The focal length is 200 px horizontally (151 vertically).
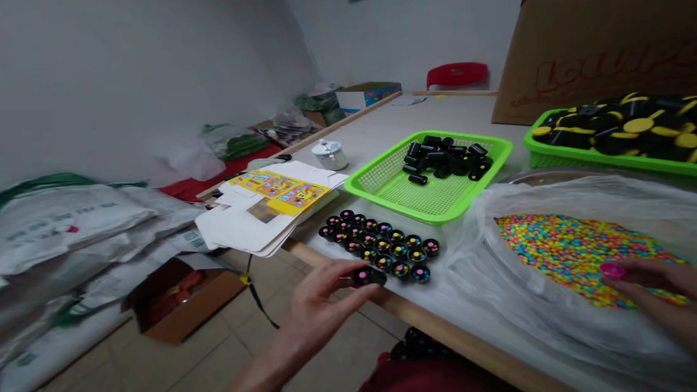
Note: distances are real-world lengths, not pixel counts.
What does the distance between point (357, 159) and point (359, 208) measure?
0.857 ft

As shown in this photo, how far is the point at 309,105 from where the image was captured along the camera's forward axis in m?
1.90

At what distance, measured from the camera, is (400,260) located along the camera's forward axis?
327 mm

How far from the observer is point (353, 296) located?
0.23 m

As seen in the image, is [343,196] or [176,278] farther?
[176,278]

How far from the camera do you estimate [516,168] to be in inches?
16.62

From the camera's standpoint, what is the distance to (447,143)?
470 mm

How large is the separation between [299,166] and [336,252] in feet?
1.13

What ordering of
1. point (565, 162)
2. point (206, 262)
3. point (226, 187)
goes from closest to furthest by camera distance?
point (565, 162) → point (226, 187) → point (206, 262)

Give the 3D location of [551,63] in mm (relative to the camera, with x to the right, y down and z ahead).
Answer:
(507, -450, 405)

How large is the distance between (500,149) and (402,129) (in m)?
0.44

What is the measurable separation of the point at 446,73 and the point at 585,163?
5.004 feet

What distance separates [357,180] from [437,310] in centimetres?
34.4

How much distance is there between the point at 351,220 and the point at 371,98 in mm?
1537

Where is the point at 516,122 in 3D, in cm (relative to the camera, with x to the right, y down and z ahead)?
(55.6, -32.9, 56.2)

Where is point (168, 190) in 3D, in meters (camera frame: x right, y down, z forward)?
(-1.079, -0.043, 1.522)

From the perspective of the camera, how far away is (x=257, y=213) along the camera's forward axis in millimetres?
480

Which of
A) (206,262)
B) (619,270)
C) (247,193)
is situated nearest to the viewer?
(619,270)

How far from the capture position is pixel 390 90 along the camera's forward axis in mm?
1538

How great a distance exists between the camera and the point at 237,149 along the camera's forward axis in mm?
1536

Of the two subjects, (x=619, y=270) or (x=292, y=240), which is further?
(x=292, y=240)

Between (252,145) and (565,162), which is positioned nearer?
(565,162)

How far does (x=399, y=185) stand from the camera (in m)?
0.49
